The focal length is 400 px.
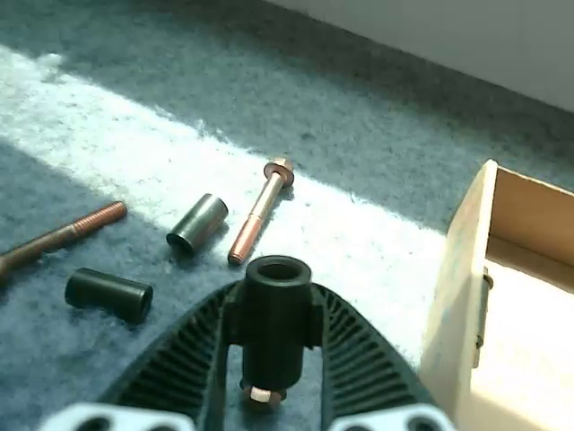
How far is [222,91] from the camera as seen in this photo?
1.012ft

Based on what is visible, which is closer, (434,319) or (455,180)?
(434,319)

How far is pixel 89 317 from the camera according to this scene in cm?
18.6

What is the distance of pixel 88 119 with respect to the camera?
26.6cm

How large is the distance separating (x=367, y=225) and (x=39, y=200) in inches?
7.30

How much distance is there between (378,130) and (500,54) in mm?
153

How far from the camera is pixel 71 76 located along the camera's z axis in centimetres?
29.1

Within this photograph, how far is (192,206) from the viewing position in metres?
0.235

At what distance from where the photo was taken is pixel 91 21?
340 millimetres

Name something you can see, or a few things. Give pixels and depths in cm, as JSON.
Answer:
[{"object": "held sleeve", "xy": [273, 332], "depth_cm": 11.0}]

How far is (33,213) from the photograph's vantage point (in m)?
0.216

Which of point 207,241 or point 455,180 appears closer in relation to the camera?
point 207,241

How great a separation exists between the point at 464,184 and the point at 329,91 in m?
0.129

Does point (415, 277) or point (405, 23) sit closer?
point (415, 277)

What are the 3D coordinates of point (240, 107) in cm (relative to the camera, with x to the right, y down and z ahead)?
(-4.2, -8.0, 30.0)

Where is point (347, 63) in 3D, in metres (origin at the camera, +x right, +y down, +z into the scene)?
(0.045, -0.136, 0.362)

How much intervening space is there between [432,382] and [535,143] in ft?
0.814

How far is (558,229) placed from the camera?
0.233 m
